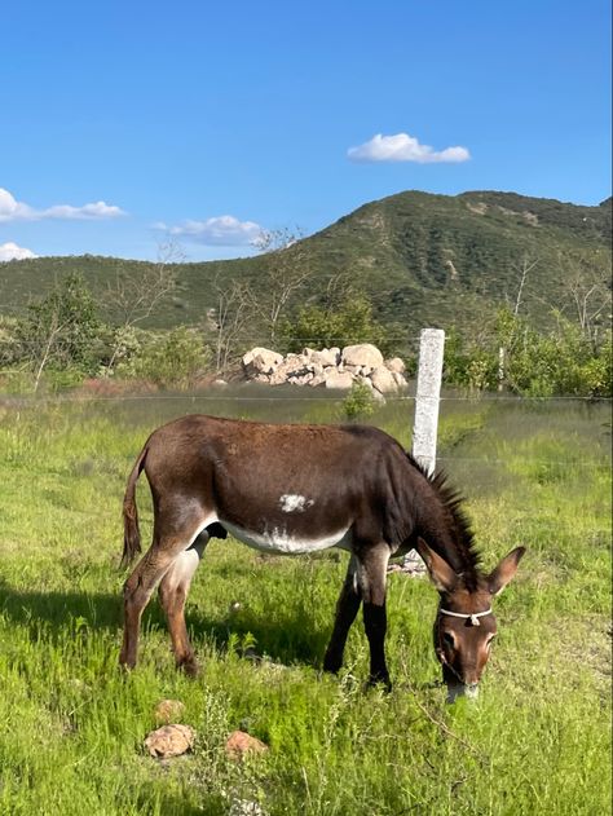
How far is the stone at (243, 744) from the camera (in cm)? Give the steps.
Edges: (225, 743), (267, 748)
True span ~ 18.8 cm
Span in pixels = sqrt((267 - 225)**2 + (748 - 743)**2) = 42 px
Focal length ~ 770 px
Distance = focal length * true span / span in pixels = 770 * 18.8 / 42 = 344.7 cm
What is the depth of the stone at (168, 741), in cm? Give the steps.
Edges: (143, 747), (194, 734)
True span ~ 23.7 cm
Span in pixels = sqrt((194 - 143)**2 + (747 - 734)**2) = 53 px
Distance = focal length * true span / span in pixels = 770 * 23.7 / 53 = 344.3 cm
